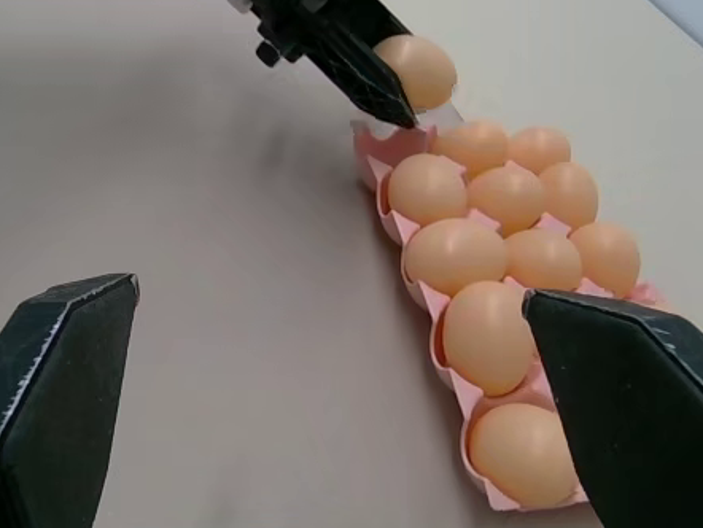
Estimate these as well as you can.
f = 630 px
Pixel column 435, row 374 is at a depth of 0.302 meters.
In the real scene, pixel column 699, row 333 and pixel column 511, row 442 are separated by 0.177 meters, point to point.
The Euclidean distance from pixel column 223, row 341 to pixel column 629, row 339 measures 0.217 meters.
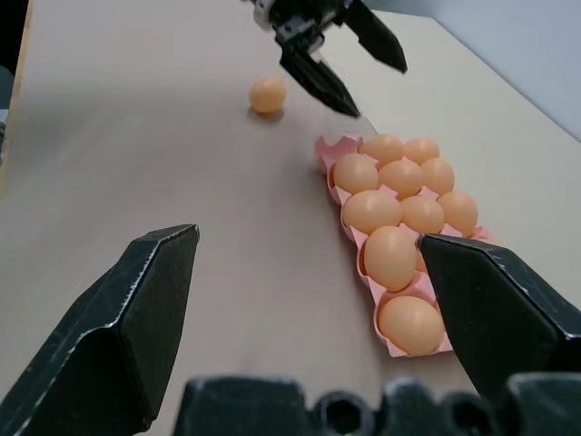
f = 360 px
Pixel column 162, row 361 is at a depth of 0.072 meters.
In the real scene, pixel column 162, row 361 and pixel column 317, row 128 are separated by 0.380 meters, point to point.
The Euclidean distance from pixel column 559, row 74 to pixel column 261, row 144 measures 0.542 meters.
